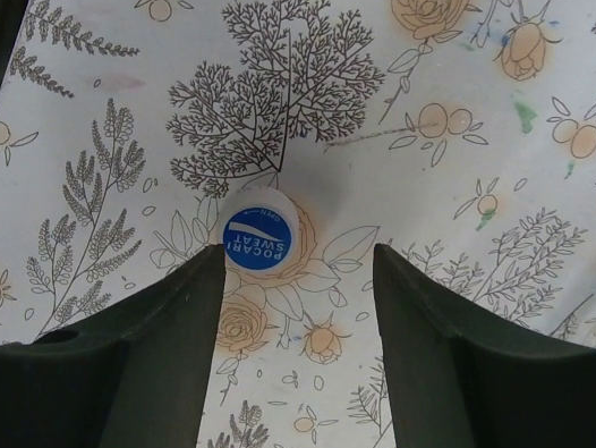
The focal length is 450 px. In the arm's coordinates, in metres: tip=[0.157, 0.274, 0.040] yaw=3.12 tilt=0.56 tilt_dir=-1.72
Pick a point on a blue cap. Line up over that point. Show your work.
Blue cap: at (260, 234)
Going straight down, the gripper lands at: (295, 240)
Gap right in the picture ≈ -0.012 m
Gap up in the picture ≈ 0.003 m
Picture right, in the arm's axes = (cos(yaw), sin(yaw)) = (cos(3.12), sin(3.12)) = (-1.000, 0.022)
Picture up, in the arm's axes = (-sin(yaw), cos(yaw)) = (-0.022, -1.000)
Move = gap right * picture right + gap up * picture up = -0.012 * (-1.000, 0.022) + 0.003 * (-0.022, -1.000) = (0.012, -0.003) m
New position = tip + move = (0.157, 0.274) + (0.012, -0.003) = (0.169, 0.271) m
Distance to move = sqrt(0.012^2 + (-0.003)^2) = 0.012 m
Lined up already (within 0.02 m)? 0.012 < 0.02, so yes
